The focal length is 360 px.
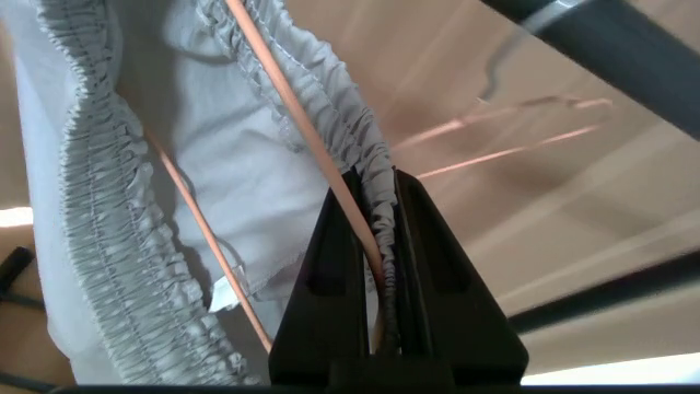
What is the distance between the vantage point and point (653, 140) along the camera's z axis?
1.286 ft

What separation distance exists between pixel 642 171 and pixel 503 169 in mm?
169

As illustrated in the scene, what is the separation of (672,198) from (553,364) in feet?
1.99

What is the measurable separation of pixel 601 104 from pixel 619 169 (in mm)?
133

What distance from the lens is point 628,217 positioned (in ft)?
1.75

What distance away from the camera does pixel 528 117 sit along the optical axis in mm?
375

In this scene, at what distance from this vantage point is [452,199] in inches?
20.38

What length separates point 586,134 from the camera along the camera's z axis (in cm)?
39.0

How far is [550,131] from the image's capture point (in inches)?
15.43

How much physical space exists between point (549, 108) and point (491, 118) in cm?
5.7

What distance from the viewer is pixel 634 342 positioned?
2.513 ft

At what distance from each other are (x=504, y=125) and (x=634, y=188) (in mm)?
237

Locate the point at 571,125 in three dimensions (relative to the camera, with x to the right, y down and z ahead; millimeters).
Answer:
(240, -77, 380)

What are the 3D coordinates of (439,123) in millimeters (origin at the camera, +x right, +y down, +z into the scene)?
(100, -81, 392)

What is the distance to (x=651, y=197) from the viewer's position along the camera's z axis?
0.49 metres

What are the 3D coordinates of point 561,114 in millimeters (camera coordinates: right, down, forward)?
(223, -86, 370)

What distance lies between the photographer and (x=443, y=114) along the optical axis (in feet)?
1.25
